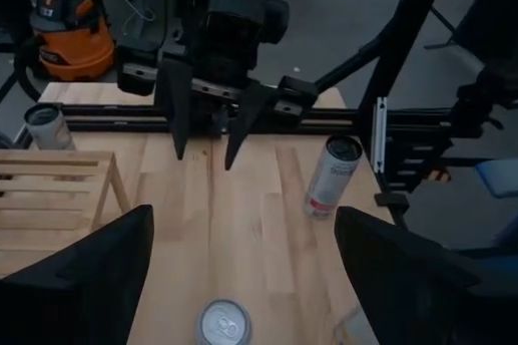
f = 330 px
[INFO] the tall can at (342, 152) left or right of hand: right
[INFO] the tall can at (342, 152) depth value (centimetres): 48.3
